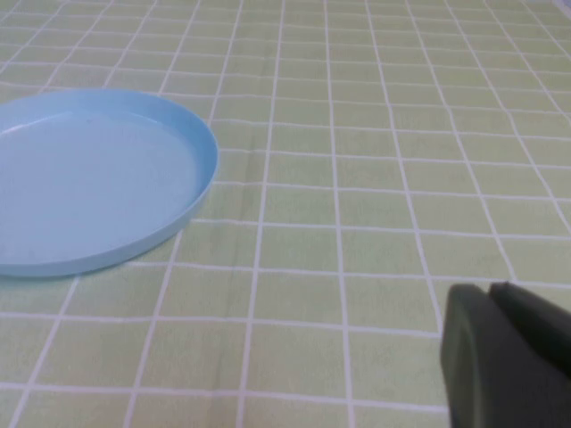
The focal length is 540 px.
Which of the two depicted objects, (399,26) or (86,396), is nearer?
(86,396)

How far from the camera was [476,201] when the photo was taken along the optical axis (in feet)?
1.237

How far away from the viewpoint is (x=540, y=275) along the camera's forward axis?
32.7 cm

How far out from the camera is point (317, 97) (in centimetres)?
47.7

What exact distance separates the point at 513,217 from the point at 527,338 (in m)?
0.299

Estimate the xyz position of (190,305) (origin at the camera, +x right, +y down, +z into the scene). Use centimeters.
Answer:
(-5.1, 4.4, 29.6)

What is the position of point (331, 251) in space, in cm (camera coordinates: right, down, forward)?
(3.0, 1.6, 33.4)

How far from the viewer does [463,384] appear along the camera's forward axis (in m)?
0.107

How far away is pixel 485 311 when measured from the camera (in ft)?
0.329

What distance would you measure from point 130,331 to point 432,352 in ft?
0.513

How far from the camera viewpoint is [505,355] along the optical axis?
85 millimetres

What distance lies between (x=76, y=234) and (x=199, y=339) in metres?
0.110

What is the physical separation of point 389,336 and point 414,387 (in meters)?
0.031

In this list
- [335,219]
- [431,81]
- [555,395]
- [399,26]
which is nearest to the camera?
[555,395]

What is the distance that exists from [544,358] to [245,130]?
0.367m

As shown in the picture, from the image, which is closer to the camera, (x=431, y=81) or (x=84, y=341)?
(x=84, y=341)

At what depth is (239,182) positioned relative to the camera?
1.251 ft

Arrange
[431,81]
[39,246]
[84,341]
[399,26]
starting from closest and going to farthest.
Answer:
[84,341] < [39,246] < [431,81] < [399,26]

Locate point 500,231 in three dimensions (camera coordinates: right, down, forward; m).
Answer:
(0.141, 0.004, 0.355)

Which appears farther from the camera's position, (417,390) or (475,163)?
(475,163)

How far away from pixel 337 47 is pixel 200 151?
236 millimetres

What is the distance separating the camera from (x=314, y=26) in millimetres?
594

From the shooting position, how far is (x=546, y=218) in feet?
1.204
